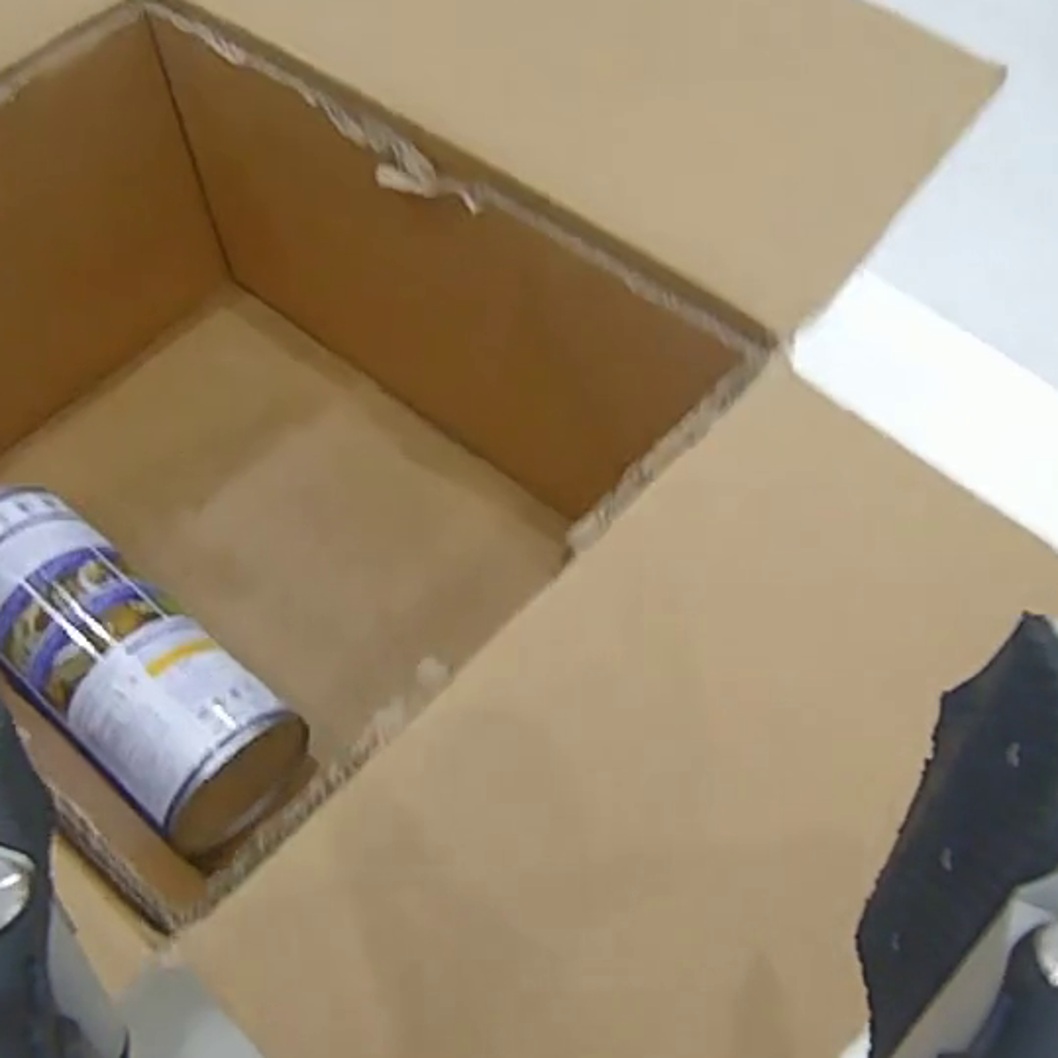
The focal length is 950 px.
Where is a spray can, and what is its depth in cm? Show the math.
Position in the image: (181, 729)
Opposite edges: (41, 704), (157, 589)
Apparent span = sqrt((157 - 41)^2 + (704 - 589)^2) = 163 px
Real span ≈ 5.7 cm
Distance = focal length * real span / apparent span = 950 * 5.7 / 163 = 33.2 cm
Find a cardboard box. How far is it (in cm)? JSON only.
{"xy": [391, 260], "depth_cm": 37.5}
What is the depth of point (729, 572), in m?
0.242
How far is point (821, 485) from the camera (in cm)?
25.2
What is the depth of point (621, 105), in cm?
30.4
